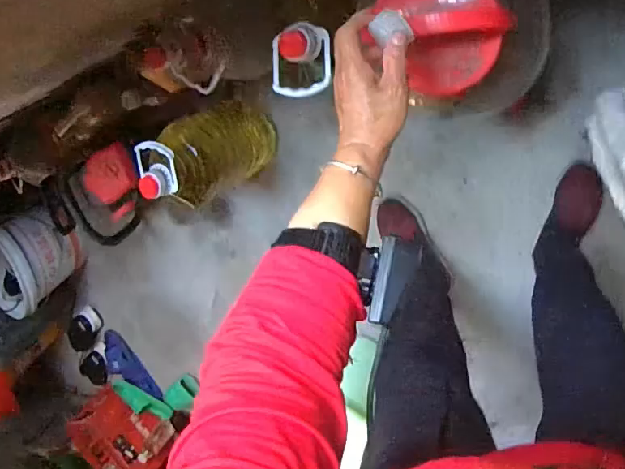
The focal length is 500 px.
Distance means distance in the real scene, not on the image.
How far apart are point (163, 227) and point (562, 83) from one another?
0.980 meters

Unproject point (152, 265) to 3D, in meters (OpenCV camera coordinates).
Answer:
(-0.447, 0.082, 1.326)

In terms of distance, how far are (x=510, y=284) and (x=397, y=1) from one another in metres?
0.689

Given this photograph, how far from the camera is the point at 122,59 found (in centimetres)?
86.2

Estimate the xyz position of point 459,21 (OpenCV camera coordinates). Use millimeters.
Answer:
(140, -219, 460)

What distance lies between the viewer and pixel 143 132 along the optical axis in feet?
3.164

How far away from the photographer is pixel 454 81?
48.5 cm

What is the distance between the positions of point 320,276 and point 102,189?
2.774 feet

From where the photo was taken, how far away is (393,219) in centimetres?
100.8

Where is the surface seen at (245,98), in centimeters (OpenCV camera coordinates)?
(-14.5, -27.2, 98.8)

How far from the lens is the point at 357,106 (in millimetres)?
394

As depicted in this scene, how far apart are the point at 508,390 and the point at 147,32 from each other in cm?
107.1

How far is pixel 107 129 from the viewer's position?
0.963 metres

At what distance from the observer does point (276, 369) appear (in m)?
0.297

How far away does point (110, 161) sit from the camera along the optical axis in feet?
3.279

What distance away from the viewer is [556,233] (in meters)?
0.838

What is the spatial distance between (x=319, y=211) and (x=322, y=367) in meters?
0.116
